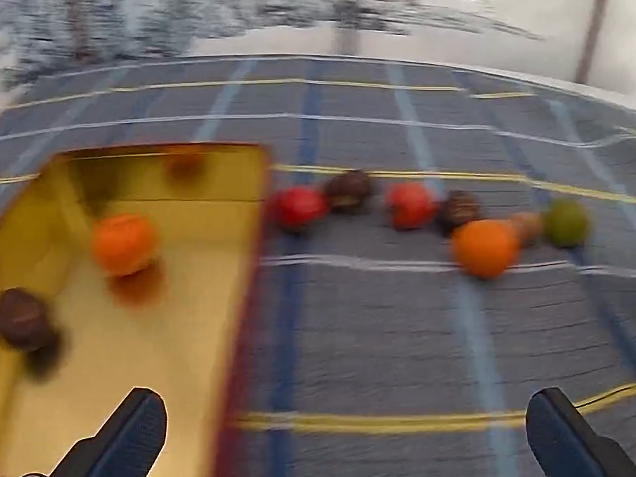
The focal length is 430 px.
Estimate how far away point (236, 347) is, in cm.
16.4
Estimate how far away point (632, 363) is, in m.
0.220
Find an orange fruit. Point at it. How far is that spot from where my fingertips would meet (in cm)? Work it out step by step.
Where the fingertips would meet: pixel (346, 381), depth ≈ 13.1 cm
Orange fruit: pixel (484, 247), depth ≈ 25.2 cm
Ahead = object depth − fingertip depth = 25.2 − 13.1 = 12.1 cm
Right of the fingertips ≈ 8.3 cm
Down from the fingertips ≈ -4.7 cm
Total distance = √(ahead² + right² + down²) = √(12.1² + 8.3² + (-4.7)²) = 15.4 cm
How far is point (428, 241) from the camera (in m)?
0.292
